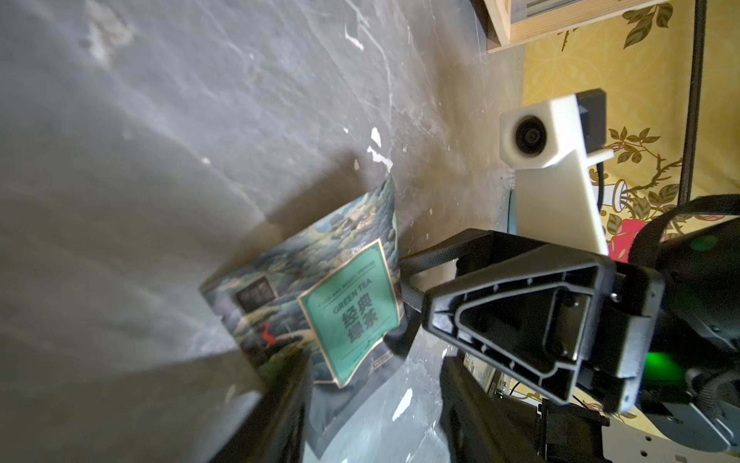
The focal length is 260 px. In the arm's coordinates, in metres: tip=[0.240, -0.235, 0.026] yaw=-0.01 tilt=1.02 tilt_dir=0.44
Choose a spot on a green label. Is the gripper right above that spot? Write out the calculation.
Green label: at (348, 316)
Where the gripper would land: (331, 352)
Offset right in the image ≈ 0.009 m
Offset up in the image ≈ 0.012 m
Image right, in the arm's axes = (cos(yaw), sin(yaw)) = (cos(-0.01), sin(-0.01)) = (1.000, -0.010)
Image up, in the arm's axes = (-sin(yaw), cos(yaw)) = (0.010, 1.000)
Move = offset right × image right + offset up × image up = 0.009 × (1.000, -0.010) + 0.012 × (0.010, 1.000) = (0.009, 0.012) m
Target = tip + move = (0.240, -0.235) + (0.009, 0.012) = (0.249, -0.223) m
Distance to move = √(0.009² + 0.012²) = 0.015 m
Lined up (within 0.02 m)? 0.015 < 0.02, so yes
